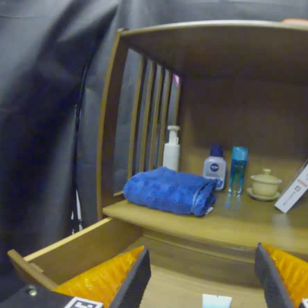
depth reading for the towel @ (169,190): 0.406 metres.
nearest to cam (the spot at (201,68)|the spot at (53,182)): The spot at (201,68).
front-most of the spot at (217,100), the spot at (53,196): The spot at (217,100).
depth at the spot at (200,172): 0.664 metres.
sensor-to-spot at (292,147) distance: 0.533 metres.
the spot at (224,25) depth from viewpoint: 0.299 metres.
